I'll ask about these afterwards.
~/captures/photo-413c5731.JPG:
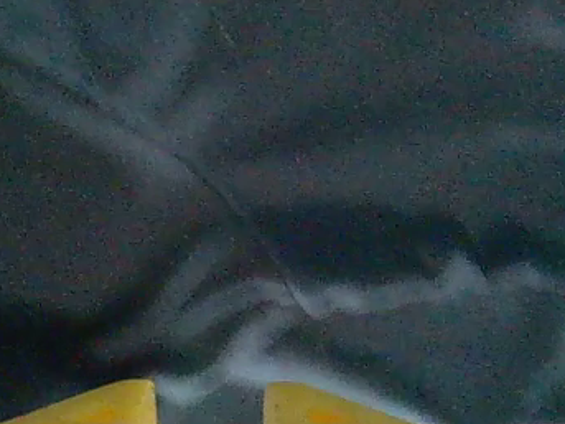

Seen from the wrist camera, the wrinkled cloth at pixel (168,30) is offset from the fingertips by 1.1 cm to the left.
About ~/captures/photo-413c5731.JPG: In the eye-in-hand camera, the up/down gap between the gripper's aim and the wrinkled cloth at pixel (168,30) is 3.2 cm up.
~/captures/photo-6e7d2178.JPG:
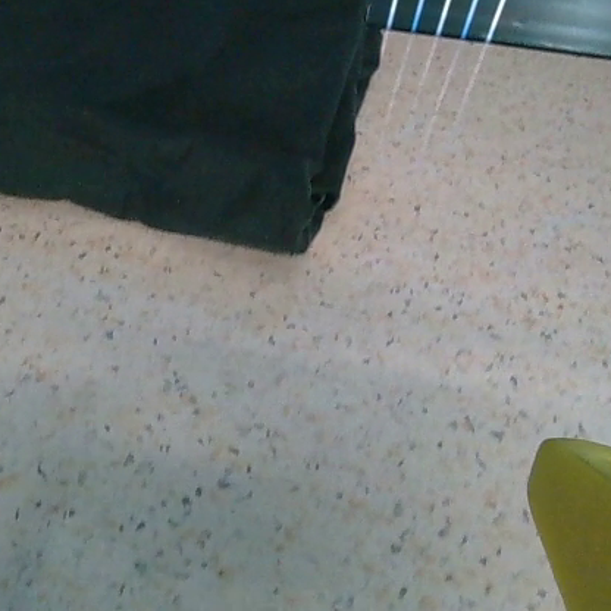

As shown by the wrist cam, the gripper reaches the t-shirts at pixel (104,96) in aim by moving up.
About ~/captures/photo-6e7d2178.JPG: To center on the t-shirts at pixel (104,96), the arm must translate left.
